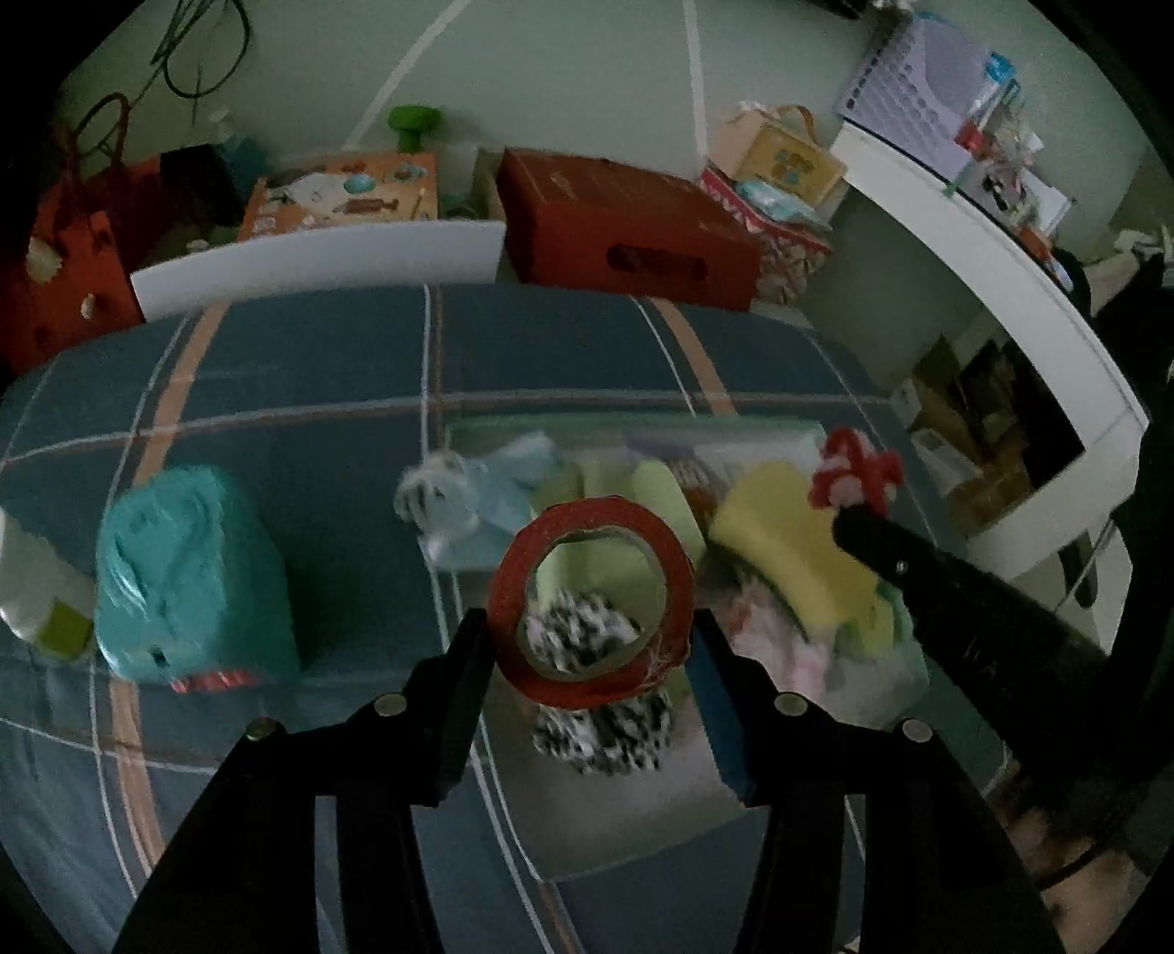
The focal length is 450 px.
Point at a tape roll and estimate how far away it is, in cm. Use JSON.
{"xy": [596, 514], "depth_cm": 11.5}
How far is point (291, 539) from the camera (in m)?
0.209
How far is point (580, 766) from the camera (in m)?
0.186
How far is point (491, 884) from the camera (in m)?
0.152
